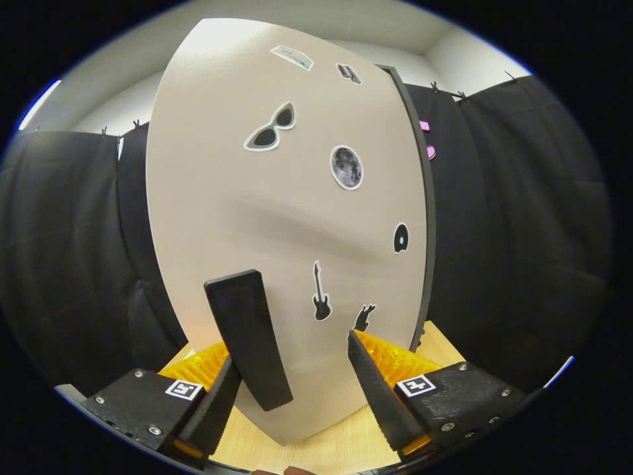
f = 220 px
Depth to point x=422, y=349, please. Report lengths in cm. 59.6 cm
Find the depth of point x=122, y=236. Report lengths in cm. 70.9 cm
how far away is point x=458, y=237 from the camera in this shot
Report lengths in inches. 31.3 in
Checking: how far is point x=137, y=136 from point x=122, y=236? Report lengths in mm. 606 mm
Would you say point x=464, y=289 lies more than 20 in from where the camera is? Yes
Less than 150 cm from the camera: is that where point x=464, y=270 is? Yes
